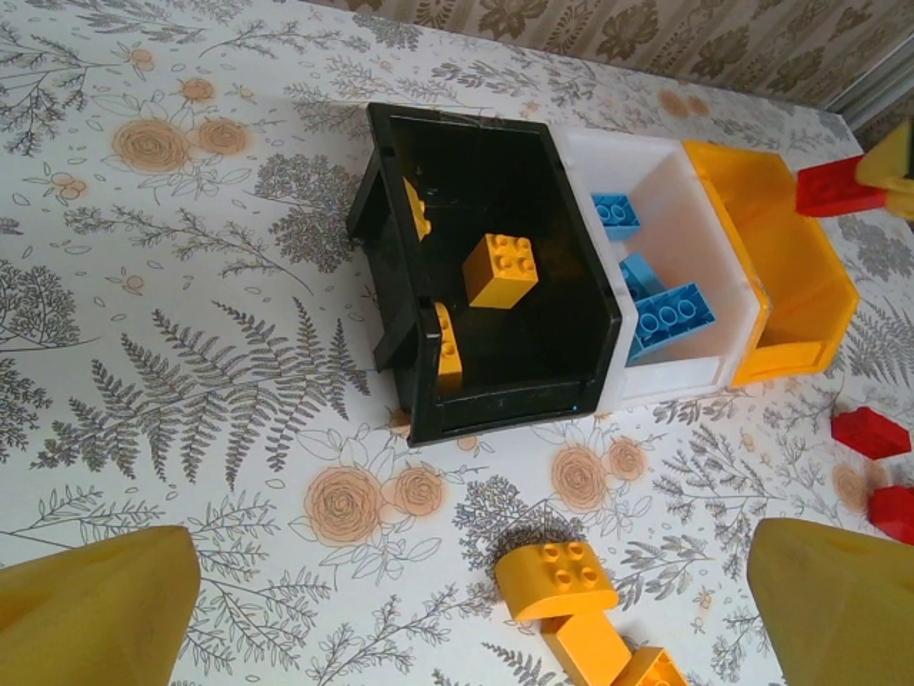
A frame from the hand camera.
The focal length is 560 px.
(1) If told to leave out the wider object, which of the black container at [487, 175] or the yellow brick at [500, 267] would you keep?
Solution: the yellow brick
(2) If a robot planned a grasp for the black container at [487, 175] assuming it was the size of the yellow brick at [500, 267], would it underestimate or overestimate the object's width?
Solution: underestimate
